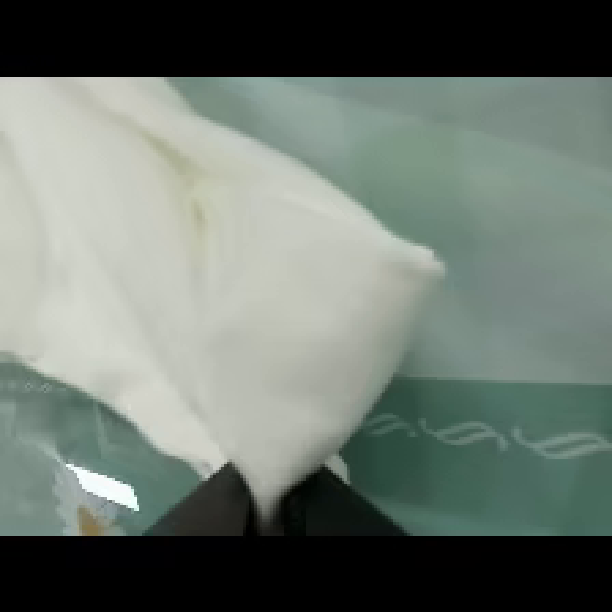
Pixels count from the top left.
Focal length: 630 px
The range from the camera to the point at 591,206 is 0.158 m.
The point at 430,452 appears at a camera distance of 0.216 m.
The point at 599,476 has a depth from the camera of 0.175 m.
Of the point at 370,463 and the point at 605,304, the one in front from the camera's view is the point at 605,304.
Of the point at 386,435 and the point at 534,430, the one nearer the lens is the point at 534,430.
